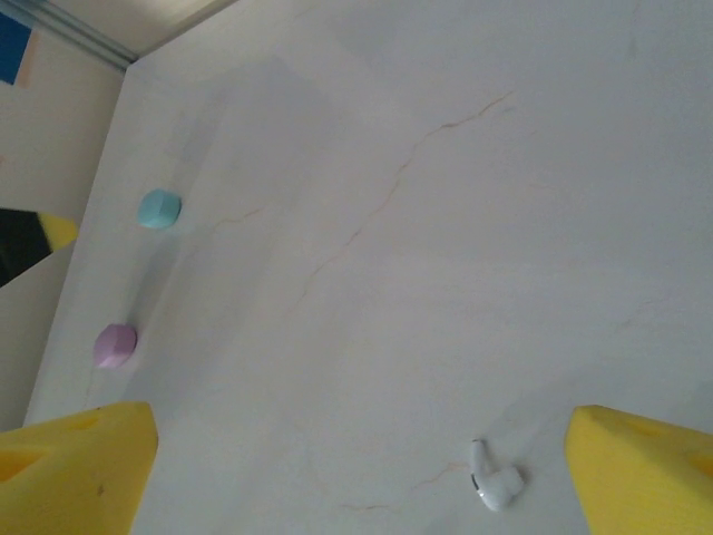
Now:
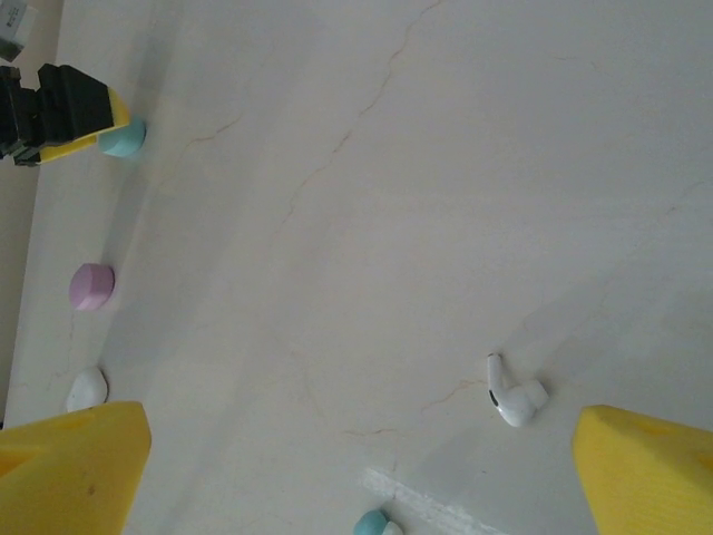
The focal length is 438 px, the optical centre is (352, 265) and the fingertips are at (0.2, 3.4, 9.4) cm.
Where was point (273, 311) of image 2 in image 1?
[281, 384]
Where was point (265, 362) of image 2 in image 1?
[272, 432]
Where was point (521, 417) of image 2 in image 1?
[500, 502]
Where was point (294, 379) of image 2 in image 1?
[297, 451]
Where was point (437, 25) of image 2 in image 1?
[438, 146]
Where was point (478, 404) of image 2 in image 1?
[462, 486]
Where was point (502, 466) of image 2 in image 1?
out of view
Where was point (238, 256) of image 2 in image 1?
[254, 330]
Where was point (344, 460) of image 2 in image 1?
[339, 534]
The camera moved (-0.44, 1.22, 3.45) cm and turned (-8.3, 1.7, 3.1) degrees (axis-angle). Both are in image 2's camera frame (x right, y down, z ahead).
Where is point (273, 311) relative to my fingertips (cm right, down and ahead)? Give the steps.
In image 1: (281, 384)
Lens distortion: small
Corrected for the turn = (281, 384) rotated by (8.3, -1.7, -3.1) degrees = (275, 322)
Shift in y = 322 - 311 = 11 px
Pixels from centre = 322 - 265 = 57 px
Depth = (focal length · move down - pixels from centre · move ahead) / shift = (438 · 1.22 - 57 · 3.45) / 11 = (534.36 - 196.65) / 11 = 337.71 / 11 = 30.7 cm
Right of the camera = (x - centre x) · depth / focal length = (273 - 352) · 30.7 / 438 = -5.5 cm
Down from the camera = (y - centre y) · depth / focal length = (311 - 265) · 30.7 / 438 = 3.2 cm
From the fingertips = (right, down, depth) - fingertips = (-5.5, 3.2, 30.7) - (0.2, 3.4, 9.4) = (-5.7, -0.2, 21.3) cm
Between the fingers? no
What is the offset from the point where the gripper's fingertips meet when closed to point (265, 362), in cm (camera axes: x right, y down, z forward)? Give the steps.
In image 1: (272, 432)
Lens distortion: small
Corrected for the turn = (272, 432) rotated by (8.3, -1.7, -3.1) degrees = (269, 368)
Shift in y = 368 - 362 = 6 px, too small to triangulate
Depth by eye ≈ 30.5 cm
Right of the camera = (x - centre x) · depth / focal length = (265 - 352) · 30.5 / 438 = -6.1 cm
Down from the camera = (y - centre y) · depth / focal length = (362 - 265) · 30.5 / 438 = 6.8 cm
From the fingertips = (right, down, depth) - fingertips = (-6.1, 6.8, 30.5) - (0.2, 3.4, 9.4) = (-6.3, 3.4, 21.1) cm
Between the fingers? no
